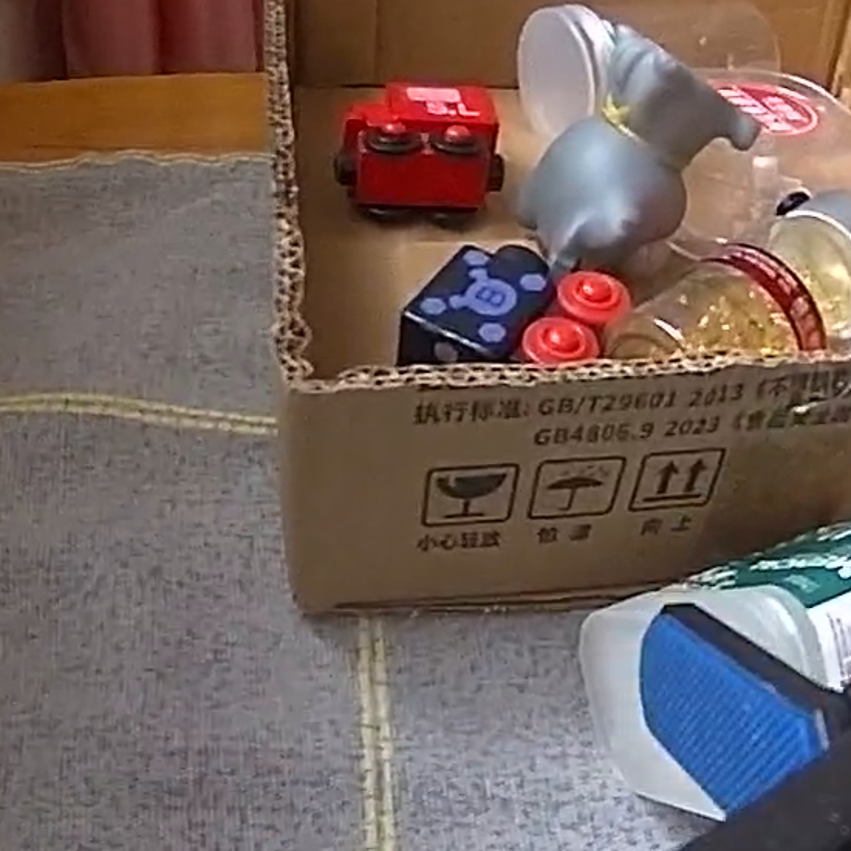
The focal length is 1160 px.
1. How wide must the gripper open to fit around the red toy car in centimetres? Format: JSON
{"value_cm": 5.1}
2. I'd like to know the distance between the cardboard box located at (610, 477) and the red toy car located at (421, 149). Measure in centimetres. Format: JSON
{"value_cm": 14.8}
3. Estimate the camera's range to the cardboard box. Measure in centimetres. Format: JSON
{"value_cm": 24.4}
